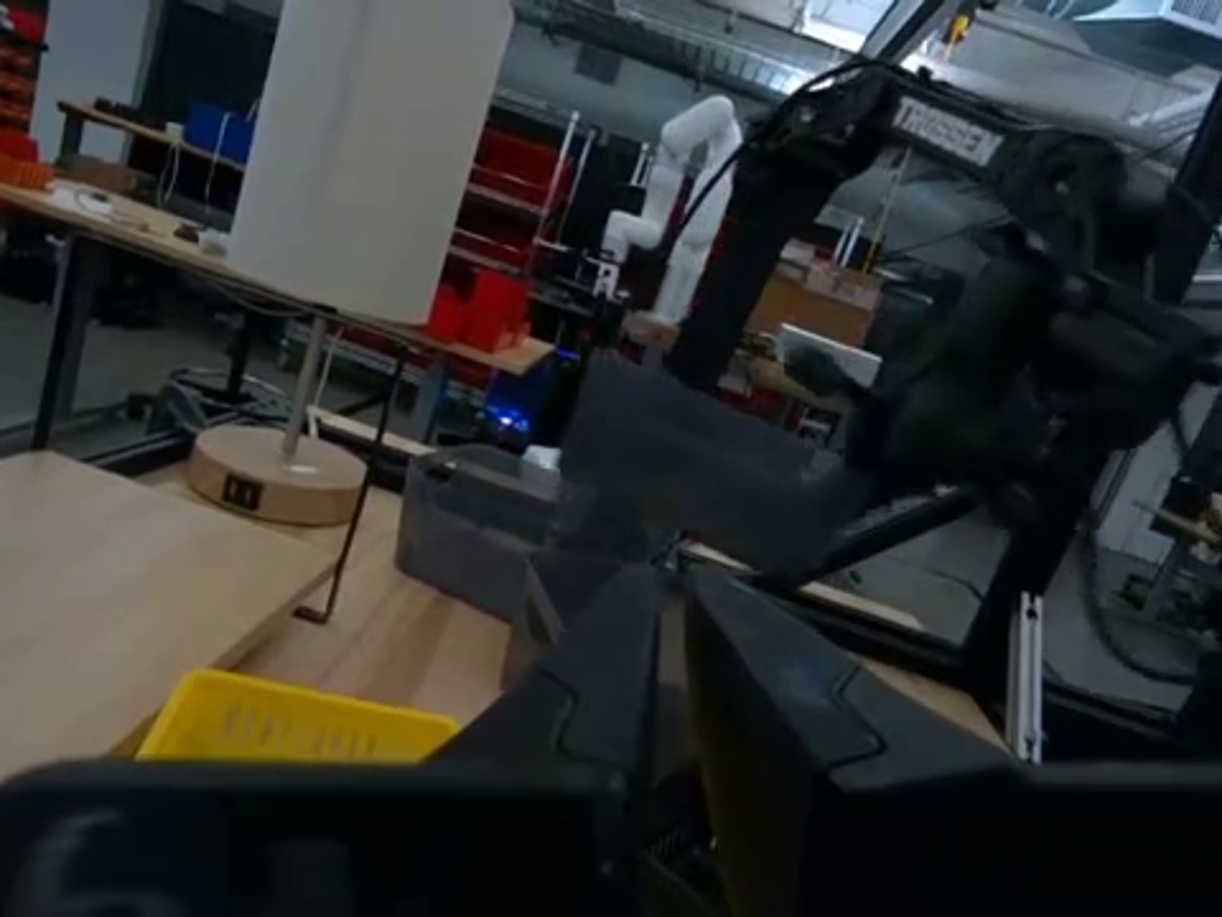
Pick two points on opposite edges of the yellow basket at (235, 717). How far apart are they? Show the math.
Actual size ≈ 11.0 cm
Edge pixels: (162, 714), (455, 722)
Apparent size = √((455 - 162)² + (722 - 714)²) = 293 px
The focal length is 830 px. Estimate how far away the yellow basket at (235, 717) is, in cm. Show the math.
Depth = focal length · actual size / apparent size = 830 · 11.0 / 293 = 31.2 cm
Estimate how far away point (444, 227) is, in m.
0.640
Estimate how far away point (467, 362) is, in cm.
233.1
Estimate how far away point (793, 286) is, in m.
2.587
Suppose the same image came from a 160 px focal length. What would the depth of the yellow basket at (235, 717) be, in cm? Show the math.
Depth = focal length · actual size / apparent size = 160 · 11.0 / 293 = 6.0 cm
